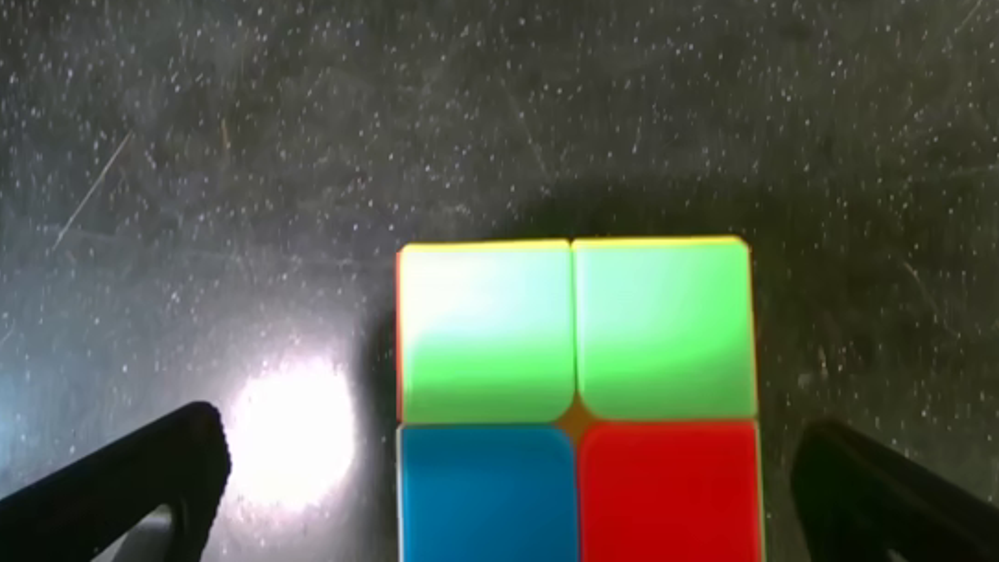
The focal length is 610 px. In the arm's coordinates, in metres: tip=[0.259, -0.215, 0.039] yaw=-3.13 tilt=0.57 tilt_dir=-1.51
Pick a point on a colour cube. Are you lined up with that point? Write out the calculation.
Colour cube: at (574, 397)
Going straight down, the gripper lands at: (513, 421)
Error right in the picture ~ 0.009 m
Error up in the picture ~ 0.008 m
Picture right, in the arm's axes = (cos(yaw), sin(yaw)) = (cos(-3.13), sin(-3.13)) = (-1.000, -0.012)
Picture up, in the arm's axes = (-sin(yaw), cos(yaw)) = (0.012, -1.000)
Move = error right * picture right + error up * picture up = 0.009 * (-1.000, -0.012) + 0.008 * (0.012, -1.000) = (-0.009, -0.008) m
New position = tip + move = (0.259, -0.215) + (-0.009, -0.008) = (0.250, -0.223) m
Length of the move = sqrt((-0.009)**2 + (-0.008)**2) = 0.012 m
Lined up (within 0.02 m)? 0.012 < 0.02, so yes
